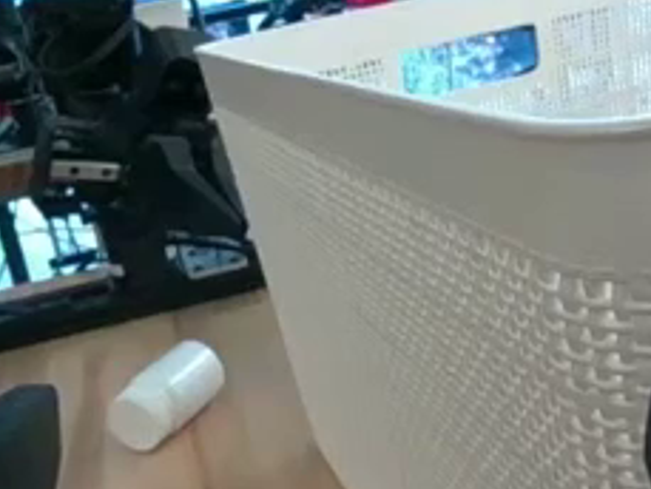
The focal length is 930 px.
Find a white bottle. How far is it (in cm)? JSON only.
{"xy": [177, 382], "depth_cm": 55.1}
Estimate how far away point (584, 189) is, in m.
0.14
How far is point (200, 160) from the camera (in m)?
0.61
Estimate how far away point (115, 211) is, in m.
0.60
